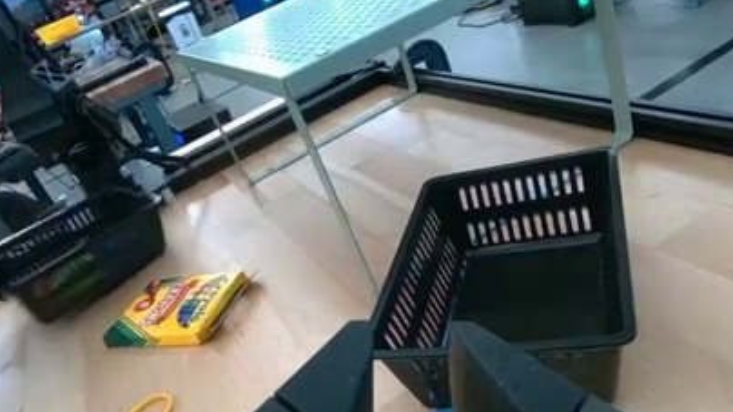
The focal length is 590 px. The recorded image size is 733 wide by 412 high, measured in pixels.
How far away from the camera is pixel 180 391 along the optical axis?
0.37m

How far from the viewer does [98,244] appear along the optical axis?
0.53m

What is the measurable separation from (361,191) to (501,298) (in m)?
0.22

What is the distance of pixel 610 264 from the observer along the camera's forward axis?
30.0 cm

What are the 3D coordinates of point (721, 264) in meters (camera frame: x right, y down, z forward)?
(0.182, 0.030, 0.300)

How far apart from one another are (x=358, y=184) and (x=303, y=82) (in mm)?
236

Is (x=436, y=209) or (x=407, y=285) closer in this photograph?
(x=407, y=285)

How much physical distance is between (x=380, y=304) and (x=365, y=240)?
0.556 ft

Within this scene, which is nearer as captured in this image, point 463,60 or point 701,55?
point 701,55

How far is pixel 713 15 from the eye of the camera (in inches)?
112.82

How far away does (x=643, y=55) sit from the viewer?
2.75m

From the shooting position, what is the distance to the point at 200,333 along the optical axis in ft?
1.33

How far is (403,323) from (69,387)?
0.915 feet

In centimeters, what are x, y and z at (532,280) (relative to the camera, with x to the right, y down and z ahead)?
(9.5, 4.3, 33.7)

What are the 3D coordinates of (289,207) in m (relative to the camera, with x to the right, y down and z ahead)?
(-0.072, 0.002, 0.554)

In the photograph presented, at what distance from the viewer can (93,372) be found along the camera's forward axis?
1.392ft

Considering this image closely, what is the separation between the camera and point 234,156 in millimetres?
705

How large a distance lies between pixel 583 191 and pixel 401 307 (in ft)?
0.43

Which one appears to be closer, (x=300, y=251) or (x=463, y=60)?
(x=300, y=251)

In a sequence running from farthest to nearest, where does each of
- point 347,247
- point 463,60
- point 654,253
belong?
1. point 463,60
2. point 347,247
3. point 654,253

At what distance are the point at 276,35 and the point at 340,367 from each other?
14.74 inches

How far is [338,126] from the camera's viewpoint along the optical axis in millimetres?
705

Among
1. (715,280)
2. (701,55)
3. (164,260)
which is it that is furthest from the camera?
(701,55)
